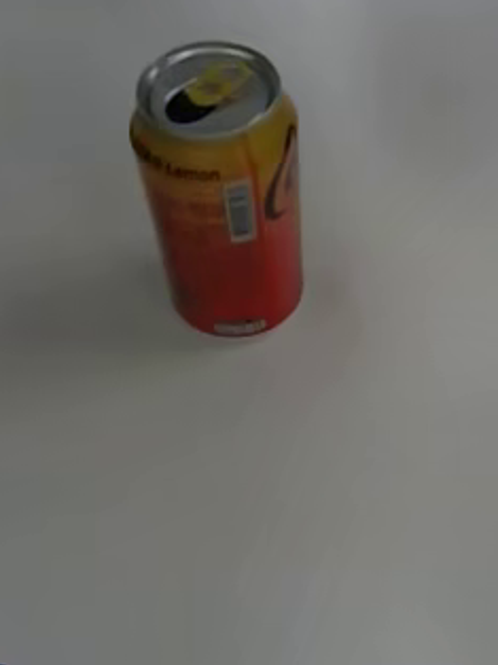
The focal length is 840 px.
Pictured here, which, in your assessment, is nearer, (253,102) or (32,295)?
(253,102)

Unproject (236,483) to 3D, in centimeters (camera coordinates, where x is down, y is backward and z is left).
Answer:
(6.7, -36.2, 0.5)

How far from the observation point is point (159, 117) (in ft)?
1.06

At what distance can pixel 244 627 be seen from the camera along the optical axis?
323 millimetres

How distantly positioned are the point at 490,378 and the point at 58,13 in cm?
37.6

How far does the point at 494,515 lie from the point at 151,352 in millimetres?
177

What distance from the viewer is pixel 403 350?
0.40 meters

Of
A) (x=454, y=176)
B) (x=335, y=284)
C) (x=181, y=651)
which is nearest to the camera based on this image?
(x=181, y=651)

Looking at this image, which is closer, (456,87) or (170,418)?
(170,418)

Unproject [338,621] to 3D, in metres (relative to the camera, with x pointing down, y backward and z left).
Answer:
(0.116, -0.323, -0.035)

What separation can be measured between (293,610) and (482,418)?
126 mm

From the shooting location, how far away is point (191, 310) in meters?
0.40

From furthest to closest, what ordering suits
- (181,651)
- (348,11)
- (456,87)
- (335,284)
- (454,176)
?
(348,11)
(456,87)
(454,176)
(335,284)
(181,651)

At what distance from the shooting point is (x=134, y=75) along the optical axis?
535 millimetres

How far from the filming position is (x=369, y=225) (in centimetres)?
45.1

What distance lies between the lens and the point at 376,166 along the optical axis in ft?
1.57

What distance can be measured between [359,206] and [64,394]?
18.6 centimetres

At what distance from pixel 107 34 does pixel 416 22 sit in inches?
7.76

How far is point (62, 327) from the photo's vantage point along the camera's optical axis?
0.42 meters

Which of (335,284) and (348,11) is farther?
(348,11)

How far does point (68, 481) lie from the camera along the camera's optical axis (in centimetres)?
36.8

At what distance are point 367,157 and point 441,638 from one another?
0.905 feet

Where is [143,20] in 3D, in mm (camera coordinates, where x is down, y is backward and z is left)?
(-198, -568, 66)
